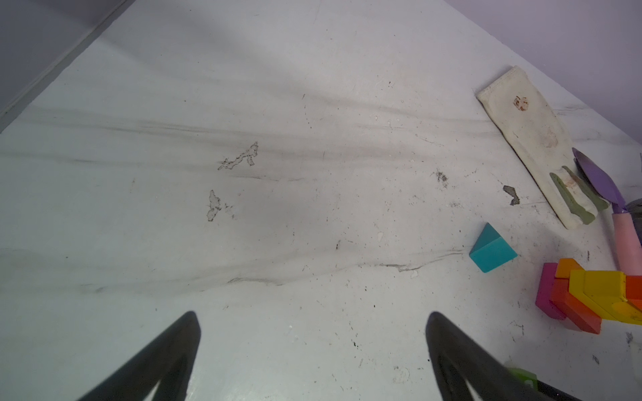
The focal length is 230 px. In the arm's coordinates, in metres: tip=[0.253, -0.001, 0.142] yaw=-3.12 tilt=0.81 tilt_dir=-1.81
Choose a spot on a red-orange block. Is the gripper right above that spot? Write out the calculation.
Red-orange block: at (582, 316)
Where the gripper would land: (277, 299)
Error right in the picture ≈ 0.355 m
Error up in the picture ≈ -0.028 m
Picture right, in the arm's axes = (cos(yaw), sin(yaw)) = (cos(-3.12), sin(-3.12)) = (-1.000, -0.022)
Picture up, in the arm's axes = (-sin(yaw), cos(yaw)) = (0.022, -1.000)
Move = error right * picture right + error up * picture up = 0.355 * (-1.000, -0.022) + (-0.028) * (0.022, -1.000) = (-0.356, 0.020) m
Goal = tip + move = (0.253, -0.001) + (-0.356, 0.020) = (-0.103, 0.019) m
Distance to move = sqrt((-0.356)^2 + 0.020^2) = 0.357 m
Lined up (within 0.02 m)? 0.357 >= 0.02, so no
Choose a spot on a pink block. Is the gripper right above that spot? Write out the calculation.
Pink block: at (542, 301)
Where the gripper would land: (277, 299)
Error right in the picture ≈ 0.333 m
Error up in the picture ≈ -0.013 m
Picture right, in the arm's axes = (cos(yaw), sin(yaw)) = (cos(-3.12), sin(-3.12)) = (-1.000, -0.022)
Picture up, in the arm's axes = (-sin(yaw), cos(yaw)) = (0.022, -1.000)
Move = error right * picture right + error up * picture up = 0.333 * (-1.000, -0.022) + (-0.013) * (0.022, -1.000) = (-0.333, 0.006) m
Goal = tip + move = (0.253, -0.001) + (-0.333, 0.006) = (-0.080, 0.005) m
Distance to move = sqrt((-0.333)^2 + 0.006^2) = 0.333 m
Lined up (within 0.02 m)? 0.333 >= 0.02, so no
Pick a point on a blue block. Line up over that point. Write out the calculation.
Blue block: at (491, 252)
Where the gripper would land: (277, 299)
Error right in the picture ≈ 0.252 m
Error up in the picture ≈ 0.041 m
Picture right, in the arm's axes = (cos(yaw), sin(yaw)) = (cos(-3.12), sin(-3.12)) = (-1.000, -0.022)
Picture up, in the arm's axes = (-sin(yaw), cos(yaw)) = (0.022, -1.000)
Move = error right * picture right + error up * picture up = 0.252 * (-1.000, -0.022) + 0.041 * (0.022, -1.000) = (-0.251, -0.047) m
Goal = tip + move = (0.253, -0.001) + (-0.251, -0.047) = (0.002, -0.048) m
Distance to move = sqrt((-0.251)^2 + (-0.047)^2) = 0.255 m
Lined up before the move (within 0.02 m)? 0.255 >= 0.02, so no
